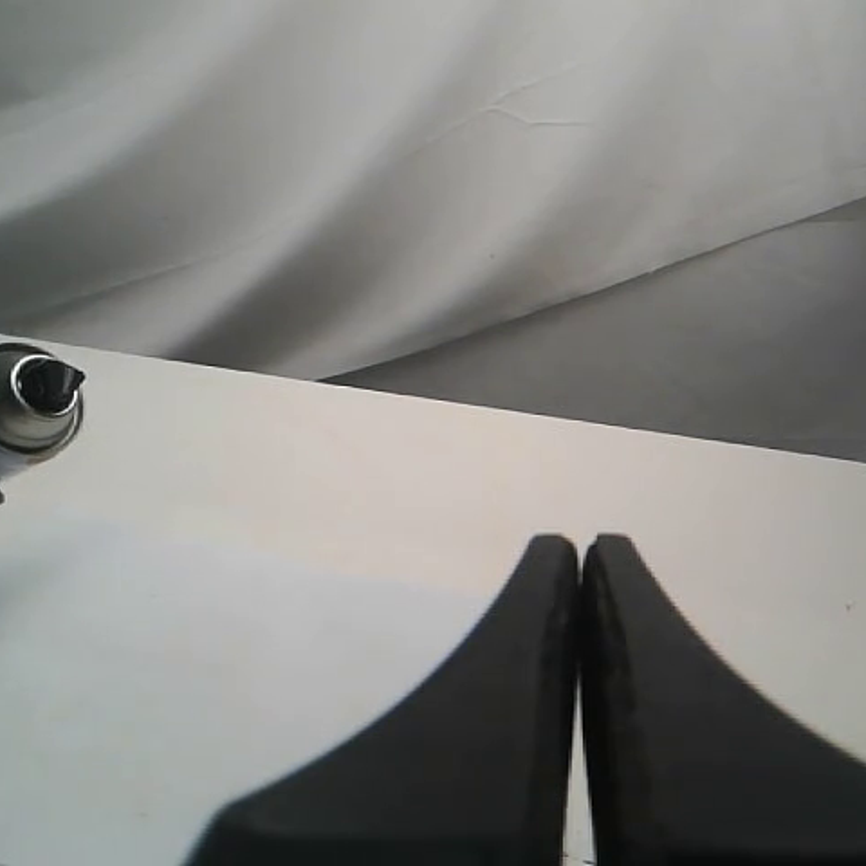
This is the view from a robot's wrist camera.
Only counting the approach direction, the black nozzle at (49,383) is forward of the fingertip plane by 31.4 centimeters.
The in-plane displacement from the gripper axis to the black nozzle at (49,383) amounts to 25.0 centimeters left and 7.2 centimeters down.
